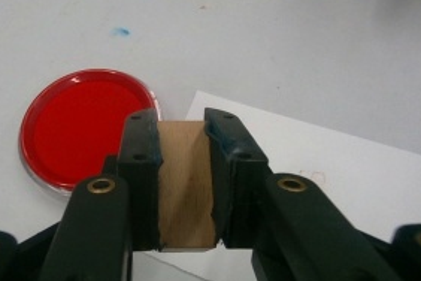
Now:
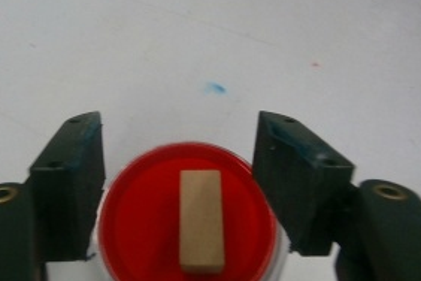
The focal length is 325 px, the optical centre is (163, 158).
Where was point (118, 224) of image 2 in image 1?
[37, 134]
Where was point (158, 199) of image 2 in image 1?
[69, 113]
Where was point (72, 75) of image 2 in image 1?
[1, 32]
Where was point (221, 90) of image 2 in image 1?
[126, 33]
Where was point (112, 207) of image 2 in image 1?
[32, 121]
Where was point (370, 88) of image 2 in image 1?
[244, 22]
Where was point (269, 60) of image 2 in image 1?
[166, 7]
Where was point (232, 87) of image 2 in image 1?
[135, 30]
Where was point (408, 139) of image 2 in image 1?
[269, 57]
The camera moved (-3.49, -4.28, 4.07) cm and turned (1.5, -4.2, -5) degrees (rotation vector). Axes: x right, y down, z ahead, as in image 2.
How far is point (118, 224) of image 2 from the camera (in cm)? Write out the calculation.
In image 1: (37, 134)
Lens distortion: small
Without the rotation = (37, 134) rotated by (-1.5, 4.2, 5) degrees = (66, 133)
Parallax in y = 133 - 224 = -91 px
Pixels from centre = 133 - 158 = -25 px
Depth = (focal length × move down - pixels from centre × move ahead) / parallax = (325 × (-4.28) - (-25) × 4.07) / (-91) = (-1391 - (-101.75)) / (-91) = -1289.25 / (-91) = 14.2 cm
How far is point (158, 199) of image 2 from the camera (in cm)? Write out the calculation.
In image 1: (69, 113)
Lens distortion: small
Without the rotation = (69, 113) rotated by (-1.5, 4.2, 5) degrees = (98, 116)
Parallax in y = 116 - 199 = -83 px
Pixels from centre = 116 - 158 = -42 px
Depth = (focal length × move down - pixels from centre × move ahead) / parallax = (325 × (-4.28) - (-42) × 4.07) / (-83) = (-1391 - (-170.94)) / (-83) = -1220.06 / (-83) = 14.7 cm
